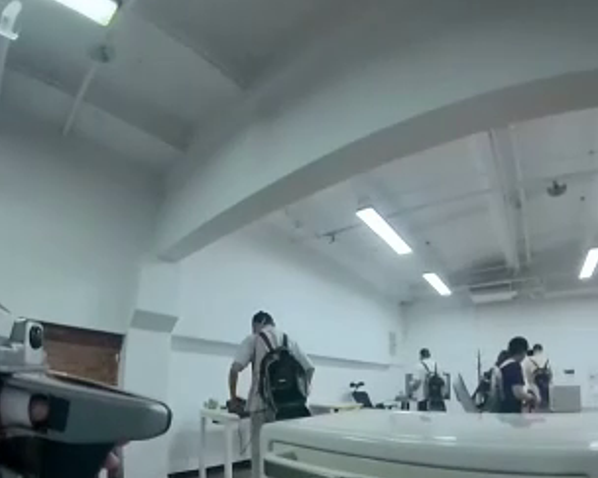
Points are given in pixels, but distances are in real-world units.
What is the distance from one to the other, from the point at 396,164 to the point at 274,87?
1.767 meters

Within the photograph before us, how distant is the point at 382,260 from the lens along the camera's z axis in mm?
5273

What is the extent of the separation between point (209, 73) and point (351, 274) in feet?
12.571

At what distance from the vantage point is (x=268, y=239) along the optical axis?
4.118m

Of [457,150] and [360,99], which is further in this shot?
[457,150]

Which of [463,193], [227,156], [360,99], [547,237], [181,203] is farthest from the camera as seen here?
[547,237]

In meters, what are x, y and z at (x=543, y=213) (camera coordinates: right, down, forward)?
(3.530, -0.606, 3.631)

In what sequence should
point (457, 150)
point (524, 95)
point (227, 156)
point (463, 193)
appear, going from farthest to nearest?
1. point (463, 193)
2. point (457, 150)
3. point (227, 156)
4. point (524, 95)

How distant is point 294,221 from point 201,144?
1.770 meters

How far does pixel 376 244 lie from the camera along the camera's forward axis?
4797mm

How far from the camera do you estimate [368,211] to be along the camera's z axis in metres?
3.177

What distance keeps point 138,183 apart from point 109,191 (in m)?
0.311

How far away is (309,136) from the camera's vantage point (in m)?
1.611

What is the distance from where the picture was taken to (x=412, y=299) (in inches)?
244.80

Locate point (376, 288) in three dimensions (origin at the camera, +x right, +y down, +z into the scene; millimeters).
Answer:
(1544, 946, 5765)

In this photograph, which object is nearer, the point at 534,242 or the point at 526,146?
the point at 526,146

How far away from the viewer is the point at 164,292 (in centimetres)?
261.7

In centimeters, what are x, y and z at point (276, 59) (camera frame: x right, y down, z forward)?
(-20.2, -139.3, 231.9)

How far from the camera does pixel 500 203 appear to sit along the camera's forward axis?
11.542 feet

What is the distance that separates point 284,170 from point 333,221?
266.3 centimetres

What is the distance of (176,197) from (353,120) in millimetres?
1847

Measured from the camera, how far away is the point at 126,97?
2.608m

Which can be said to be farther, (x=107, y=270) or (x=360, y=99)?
(x=107, y=270)
